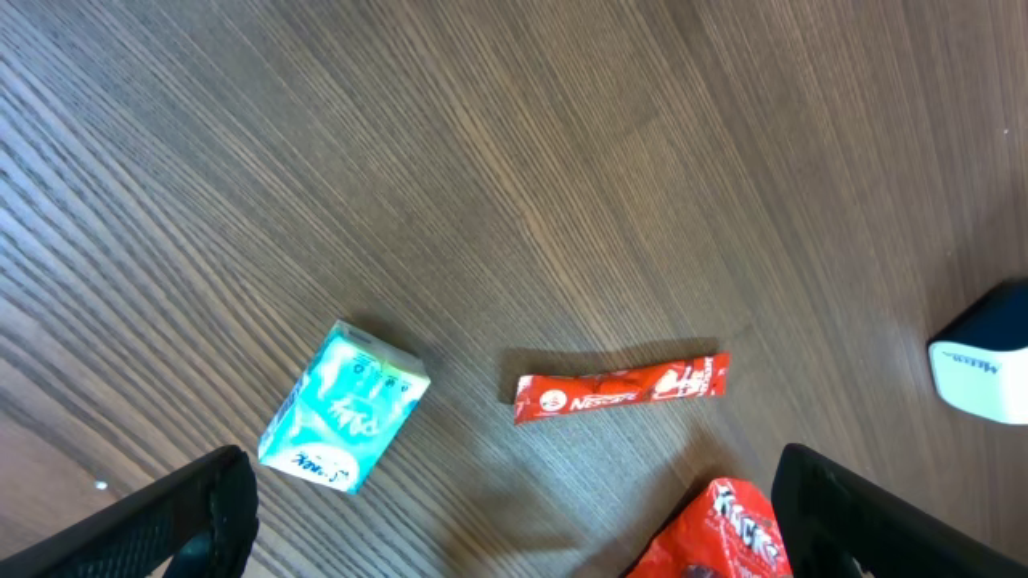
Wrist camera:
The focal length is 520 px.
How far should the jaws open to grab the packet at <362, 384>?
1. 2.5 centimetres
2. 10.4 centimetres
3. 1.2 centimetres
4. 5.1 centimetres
4.
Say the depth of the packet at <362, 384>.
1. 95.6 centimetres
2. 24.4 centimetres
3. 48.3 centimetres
2.
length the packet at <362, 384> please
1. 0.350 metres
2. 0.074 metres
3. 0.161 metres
2.
